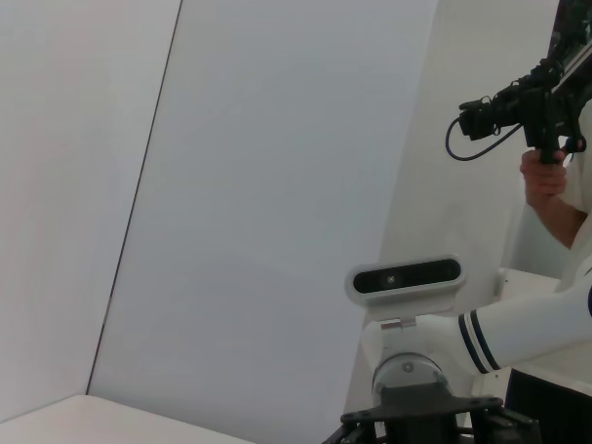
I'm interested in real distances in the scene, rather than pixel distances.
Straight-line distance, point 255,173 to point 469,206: nine hundred twenty-nine millimetres.
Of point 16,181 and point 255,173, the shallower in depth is point 16,181.
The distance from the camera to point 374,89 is nine hundred seventeen millimetres.
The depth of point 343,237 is eight hundred eighty-six millimetres.
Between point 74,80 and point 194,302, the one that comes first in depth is point 74,80.
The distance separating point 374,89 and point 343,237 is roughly two hundred thirty-four millimetres.
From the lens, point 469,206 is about one thousand six hundred fifty-five millimetres away.
